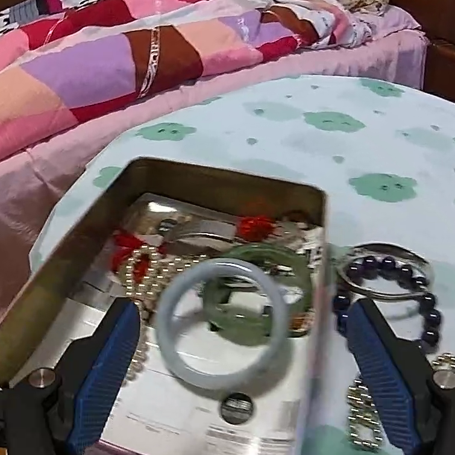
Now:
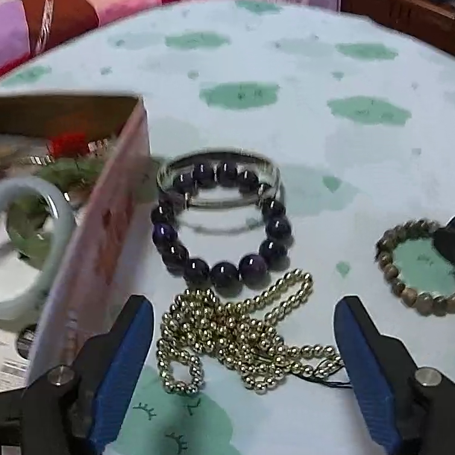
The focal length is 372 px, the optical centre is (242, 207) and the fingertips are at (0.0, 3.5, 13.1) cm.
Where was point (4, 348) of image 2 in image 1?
[206, 414]
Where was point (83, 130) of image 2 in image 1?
[258, 209]
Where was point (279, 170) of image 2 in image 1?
[432, 268]
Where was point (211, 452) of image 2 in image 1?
out of view
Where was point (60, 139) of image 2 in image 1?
[251, 221]
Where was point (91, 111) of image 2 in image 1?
[265, 192]
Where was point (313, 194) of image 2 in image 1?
out of view
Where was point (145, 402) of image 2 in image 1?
out of view
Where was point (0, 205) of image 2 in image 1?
[199, 281]
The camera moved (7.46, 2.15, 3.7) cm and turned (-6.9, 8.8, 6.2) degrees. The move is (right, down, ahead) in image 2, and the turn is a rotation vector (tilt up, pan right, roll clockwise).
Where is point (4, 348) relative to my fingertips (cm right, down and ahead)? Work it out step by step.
In image 1: (206, 414)
Lens distortion: too large to triangulate
Estimated depth ≈ 13.4 cm
Right of the camera ≈ -10.7 cm
Down from the camera ≈ 6.4 cm
Offset = (right, down, depth) − fingertips = (-10.7, 6.4, 13.4) − (0.0, 3.5, 13.1) = (-10.7, 2.9, 0.3) cm
Between the fingers? no
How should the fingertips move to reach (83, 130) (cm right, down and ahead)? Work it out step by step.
In image 1: (258, 209)
Lens distortion: too large to triangulate
Estimated depth ≈ 23.2 cm
Right of the camera ≈ -10.8 cm
Down from the camera ≈ -5.2 cm
Offset = (right, down, depth) − fingertips = (-10.8, -5.2, 23.2) − (0.0, 3.5, 13.1) = (-10.8, -8.7, 10.1) cm
Between the fingers? no
